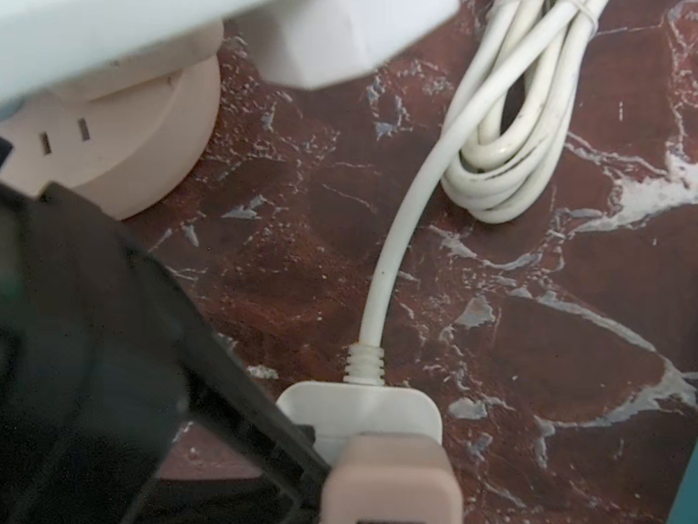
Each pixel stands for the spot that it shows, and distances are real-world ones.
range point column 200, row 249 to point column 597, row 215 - 14.9 cm
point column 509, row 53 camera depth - 16.4 cm
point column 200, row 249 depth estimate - 18.1 cm
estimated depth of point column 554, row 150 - 16.0 cm
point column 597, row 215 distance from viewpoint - 17.2 cm
